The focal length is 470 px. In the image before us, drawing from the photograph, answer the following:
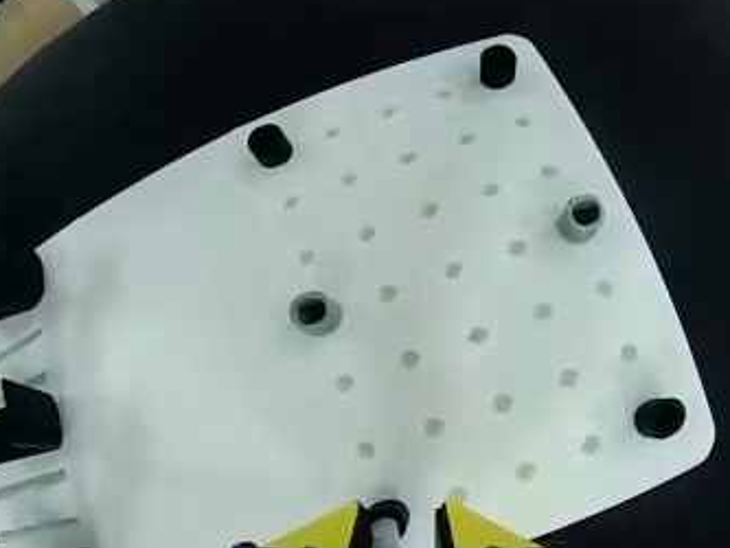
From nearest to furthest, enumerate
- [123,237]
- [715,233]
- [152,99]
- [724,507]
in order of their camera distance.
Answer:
[724,507] < [715,233] < [123,237] < [152,99]

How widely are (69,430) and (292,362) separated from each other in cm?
9.9

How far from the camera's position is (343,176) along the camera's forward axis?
0.480 ft

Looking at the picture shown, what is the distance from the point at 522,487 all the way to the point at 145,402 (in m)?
0.121

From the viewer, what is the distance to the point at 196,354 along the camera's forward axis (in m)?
0.140

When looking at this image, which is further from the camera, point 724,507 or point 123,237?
point 123,237

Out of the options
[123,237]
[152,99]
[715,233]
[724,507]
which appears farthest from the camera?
[152,99]

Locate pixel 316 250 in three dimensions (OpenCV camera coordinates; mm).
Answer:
(-15, -7, 141)

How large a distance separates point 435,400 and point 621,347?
5.5 cm

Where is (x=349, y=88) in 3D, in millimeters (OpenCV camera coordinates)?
(-7, -66, 157)

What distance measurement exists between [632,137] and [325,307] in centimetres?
11.7

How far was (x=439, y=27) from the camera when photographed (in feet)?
0.540

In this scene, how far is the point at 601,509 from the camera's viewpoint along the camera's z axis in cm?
10.3

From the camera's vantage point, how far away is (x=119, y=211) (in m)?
0.164

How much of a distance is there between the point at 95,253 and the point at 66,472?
0.085 meters

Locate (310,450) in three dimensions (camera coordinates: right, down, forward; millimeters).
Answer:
(-16, 49, 124)

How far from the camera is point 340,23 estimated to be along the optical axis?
17.5cm

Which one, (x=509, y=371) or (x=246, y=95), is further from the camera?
(x=246, y=95)

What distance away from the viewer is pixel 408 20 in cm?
16.9

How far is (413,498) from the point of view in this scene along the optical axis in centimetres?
11.5

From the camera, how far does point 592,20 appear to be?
0.154m

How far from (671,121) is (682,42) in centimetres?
5.0

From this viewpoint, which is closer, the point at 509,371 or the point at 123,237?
the point at 509,371
